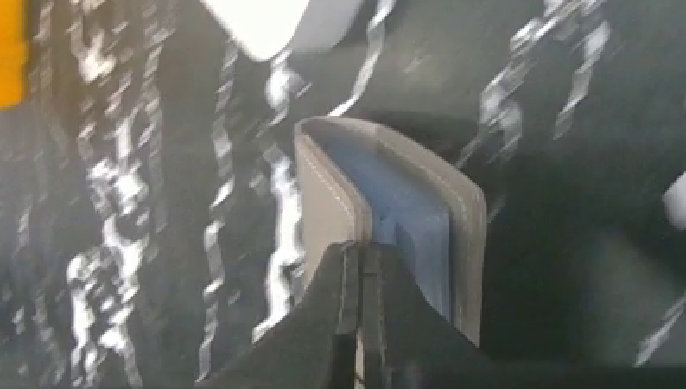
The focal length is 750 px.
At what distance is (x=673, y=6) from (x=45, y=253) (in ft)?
1.105

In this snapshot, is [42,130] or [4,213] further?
[4,213]

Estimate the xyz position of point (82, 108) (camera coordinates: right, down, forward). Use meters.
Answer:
(-0.114, -0.038, 0.330)

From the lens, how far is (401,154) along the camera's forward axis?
172 mm

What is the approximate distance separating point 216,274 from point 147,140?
0.060 m

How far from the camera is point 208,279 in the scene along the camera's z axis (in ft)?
0.947

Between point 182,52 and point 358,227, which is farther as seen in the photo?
point 182,52

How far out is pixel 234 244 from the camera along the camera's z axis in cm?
27.1

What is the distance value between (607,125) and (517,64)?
0.086ft

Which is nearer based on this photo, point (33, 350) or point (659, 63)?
point (659, 63)

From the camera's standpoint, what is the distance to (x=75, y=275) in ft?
1.226

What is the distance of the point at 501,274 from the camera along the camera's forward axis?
19.1 cm

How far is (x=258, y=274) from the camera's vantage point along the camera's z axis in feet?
0.869

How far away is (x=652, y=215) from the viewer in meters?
0.159

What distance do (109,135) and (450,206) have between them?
20.8cm

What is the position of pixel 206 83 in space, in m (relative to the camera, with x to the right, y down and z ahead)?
(-0.047, -0.039, 0.262)

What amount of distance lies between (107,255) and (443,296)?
0.230 metres

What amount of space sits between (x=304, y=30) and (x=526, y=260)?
8.2cm

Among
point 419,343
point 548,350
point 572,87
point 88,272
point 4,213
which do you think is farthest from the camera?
point 4,213

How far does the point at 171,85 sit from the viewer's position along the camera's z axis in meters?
0.277

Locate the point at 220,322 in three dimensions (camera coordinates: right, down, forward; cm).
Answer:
(-4.6, 4.8, 29.0)

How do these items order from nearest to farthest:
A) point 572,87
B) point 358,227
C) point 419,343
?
point 419,343 < point 358,227 < point 572,87

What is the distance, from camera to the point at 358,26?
20.7 cm
